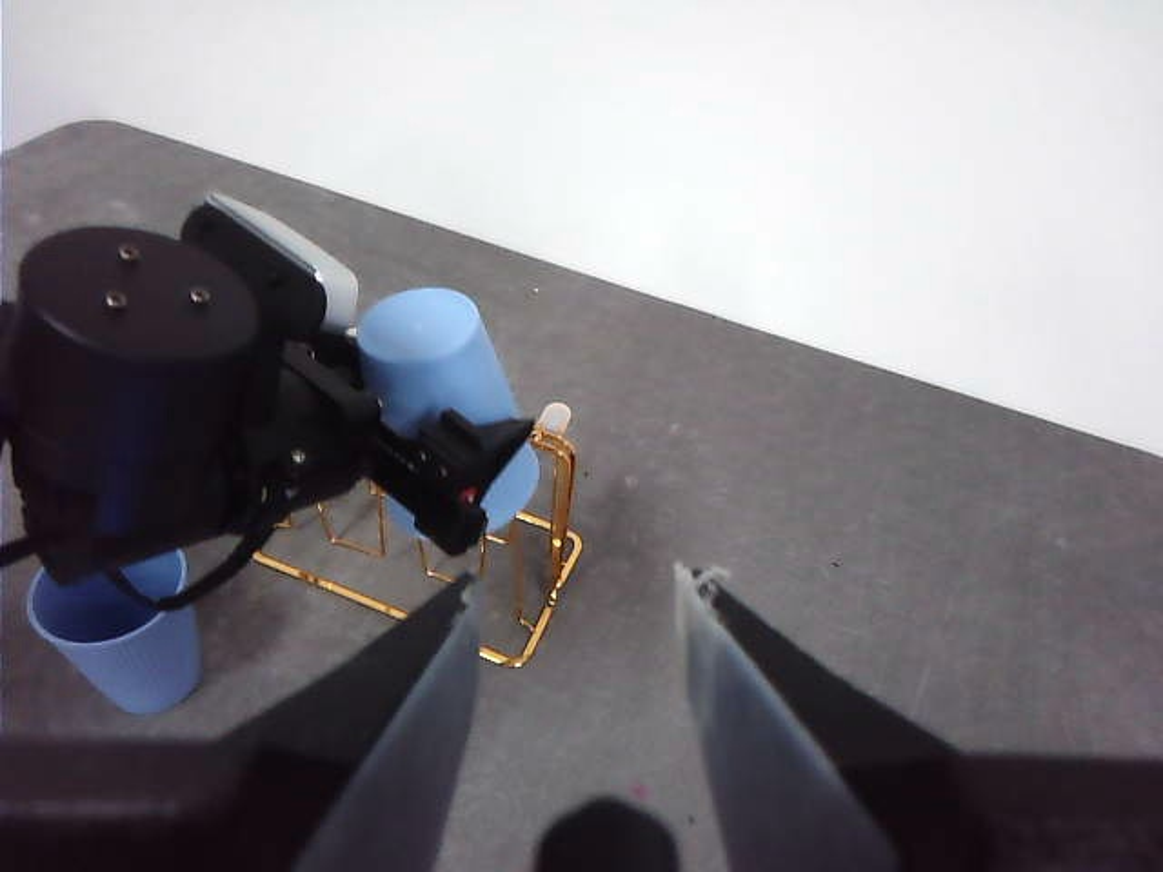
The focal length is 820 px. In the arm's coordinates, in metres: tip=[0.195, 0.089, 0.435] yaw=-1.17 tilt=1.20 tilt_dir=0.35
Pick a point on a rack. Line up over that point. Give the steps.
Rack: at (555, 527)
Going straight down, the gripper lands: below the picture
Error right in the picture ≈ 0.021 m
Error up in the picture ≈ 0.279 m
Picture right, in the arm's axes = (cos(yaw), sin(yaw)) = (cos(-1.17), sin(-1.17)) = (0.390, -0.921)
Picture up, in the arm's axes = (-sin(yaw), cos(yaw)) = (0.921, 0.390)
Move = error right × picture right + error up × picture up = 0.021 × (0.390, -0.921) + 0.279 × (0.921, 0.390) = (0.265, 0.089) m
Target = tip + move = (0.195, 0.089) + (0.265, 0.089) = (0.460, 0.178) m
Distance to move = √(0.265² + 0.089²) = 0.280 m
Lined up already (within 0.02 m)? 0.280 ≥ 0.02, so no
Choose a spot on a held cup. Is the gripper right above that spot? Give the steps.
Held cup: at (438, 389)
Going straight down, the gripper lands: below the picture
Error right in the picture ≈ -0.047 m
Error up in the picture ≈ 0.171 m
Picture right, in the arm's axes = (cos(yaw), sin(yaw)) = (cos(-1.17), sin(-1.17)) = (0.390, -0.921)
Picture up, in the arm's axes = (-sin(yaw), cos(yaw)) = (0.921, 0.390)
Move = error right × picture right + error up × picture up = -0.047 × (0.390, -0.921) + 0.171 × (0.921, 0.390) = (0.139, 0.110) m
Target = tip + move = (0.195, 0.089) + (0.139, 0.110) = (0.334, 0.199) m
Distance to move = √(0.139² + 0.110²) = 0.177 m
Lined up (within 0.02 m)? 0.177 ≥ 0.02, so no
